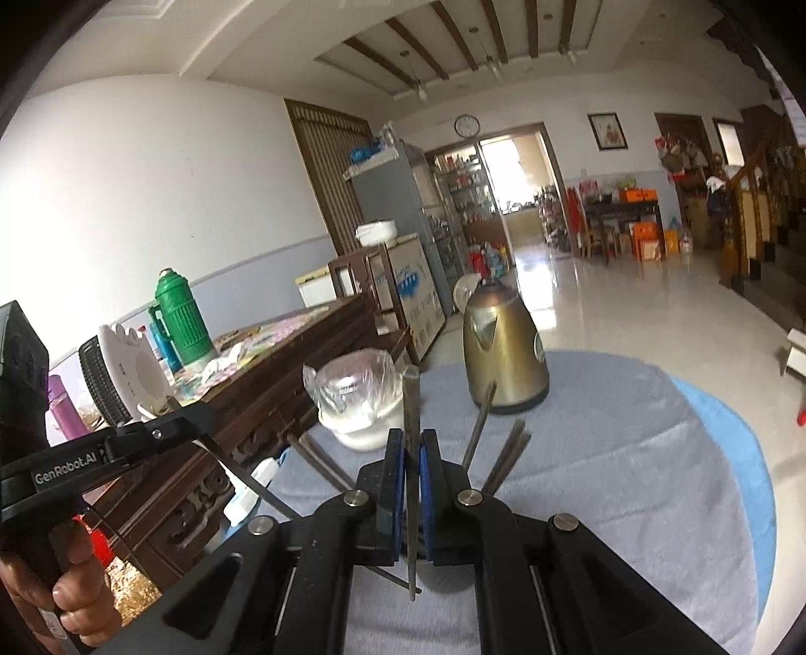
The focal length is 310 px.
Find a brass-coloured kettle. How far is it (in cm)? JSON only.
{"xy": [505, 351], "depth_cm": 48.6}
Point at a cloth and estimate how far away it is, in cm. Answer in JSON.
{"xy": [619, 453], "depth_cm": 35.1}
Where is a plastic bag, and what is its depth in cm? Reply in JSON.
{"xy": [356, 387], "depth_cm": 51.2}
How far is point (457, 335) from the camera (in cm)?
259.1
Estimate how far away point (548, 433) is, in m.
0.449
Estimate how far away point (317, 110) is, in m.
2.342
